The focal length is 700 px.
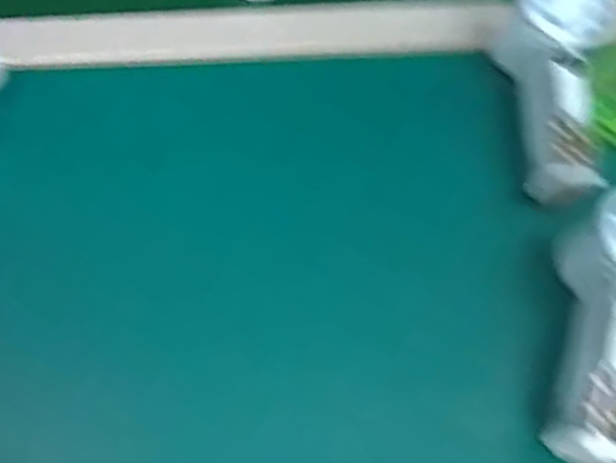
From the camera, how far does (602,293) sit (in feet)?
1.435

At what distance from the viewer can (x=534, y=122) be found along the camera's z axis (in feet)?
1.636

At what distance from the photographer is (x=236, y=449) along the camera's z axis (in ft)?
2.058

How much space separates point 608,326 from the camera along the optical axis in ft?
1.384

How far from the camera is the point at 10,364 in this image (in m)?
0.580

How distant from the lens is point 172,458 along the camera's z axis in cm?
62.9

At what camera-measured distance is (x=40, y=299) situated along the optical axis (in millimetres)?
590

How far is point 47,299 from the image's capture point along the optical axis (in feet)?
1.945

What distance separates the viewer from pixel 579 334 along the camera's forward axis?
0.437 m
